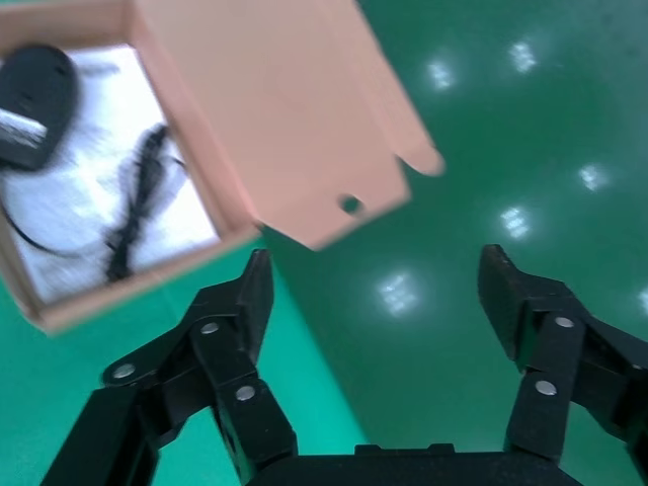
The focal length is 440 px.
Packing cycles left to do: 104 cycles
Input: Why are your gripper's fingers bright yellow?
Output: They're black, not yellow.
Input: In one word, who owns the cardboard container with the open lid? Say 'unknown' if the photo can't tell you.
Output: Unknown
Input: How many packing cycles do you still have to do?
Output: I have 104 cycles left to do.
Input: Is pixel (25, 163) in front of pixel (81, 67), as seen from the camera? Reply YES or NO.
Output: YES
Input: camera to the box at (28, 303) distance pls
Answer in a sentence.
Output: The estimated depth of the box at (28, 303) from the camera is 341 mm.
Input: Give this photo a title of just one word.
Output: Unboxing
